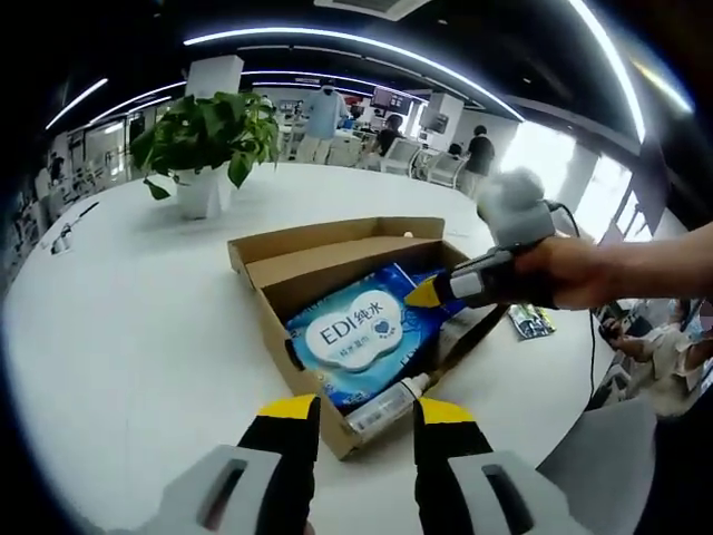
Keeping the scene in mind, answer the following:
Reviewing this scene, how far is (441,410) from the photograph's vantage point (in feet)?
0.296

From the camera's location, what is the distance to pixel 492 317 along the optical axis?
0.924 feet

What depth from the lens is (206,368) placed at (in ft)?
0.681

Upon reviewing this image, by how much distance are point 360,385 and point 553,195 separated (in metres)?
4.855

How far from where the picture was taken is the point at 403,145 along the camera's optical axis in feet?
7.428

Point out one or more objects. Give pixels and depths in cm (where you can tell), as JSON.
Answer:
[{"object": "potted plant", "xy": [206, 134], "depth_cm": 27.5}, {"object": "blue wipes pack marked EDI", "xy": [359, 333], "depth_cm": 23.9}, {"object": "brown shoe box", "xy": [270, 330]}, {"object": "small bottle", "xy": [386, 404], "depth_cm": 20.1}, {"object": "small printed packet", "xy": [529, 322], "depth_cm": 39.9}]

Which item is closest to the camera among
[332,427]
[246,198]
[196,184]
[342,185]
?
[332,427]

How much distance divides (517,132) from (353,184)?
16.161ft

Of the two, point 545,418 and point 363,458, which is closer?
point 363,458

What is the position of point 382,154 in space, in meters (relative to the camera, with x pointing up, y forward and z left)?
(1.547, 2.368, -0.173)

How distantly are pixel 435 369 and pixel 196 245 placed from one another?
454mm

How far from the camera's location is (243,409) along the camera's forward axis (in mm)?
190

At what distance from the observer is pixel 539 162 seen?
10.251 ft

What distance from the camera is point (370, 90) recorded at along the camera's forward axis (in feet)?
13.671

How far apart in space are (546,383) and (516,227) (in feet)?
0.987

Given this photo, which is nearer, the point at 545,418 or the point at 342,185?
the point at 545,418

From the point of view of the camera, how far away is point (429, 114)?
268.0 centimetres

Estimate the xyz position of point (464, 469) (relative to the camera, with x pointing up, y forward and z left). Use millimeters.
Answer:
(-53, 50, -28)
